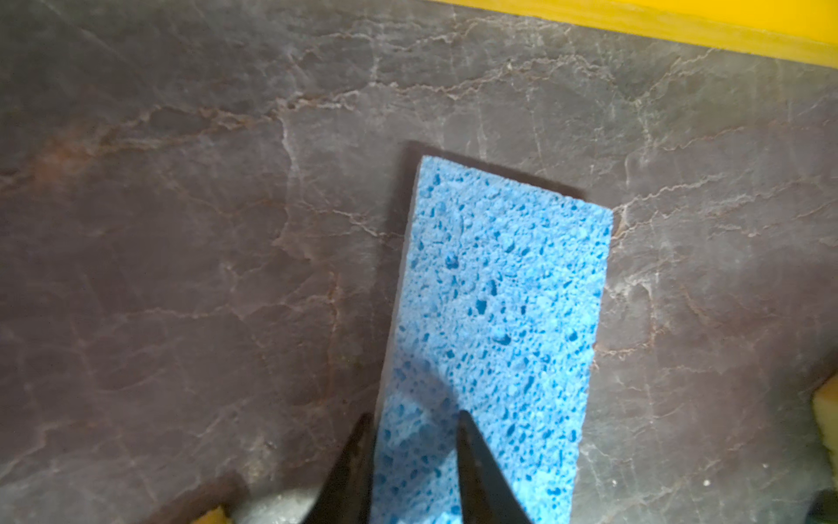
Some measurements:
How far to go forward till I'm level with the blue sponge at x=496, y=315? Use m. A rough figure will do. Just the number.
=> 0.02
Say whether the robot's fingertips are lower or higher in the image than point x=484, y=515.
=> higher
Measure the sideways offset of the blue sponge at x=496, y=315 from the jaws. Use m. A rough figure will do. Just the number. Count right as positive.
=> 0.03
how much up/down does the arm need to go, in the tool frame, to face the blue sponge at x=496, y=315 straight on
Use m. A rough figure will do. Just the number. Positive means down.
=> -0.03
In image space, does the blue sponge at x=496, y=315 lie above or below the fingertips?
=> above
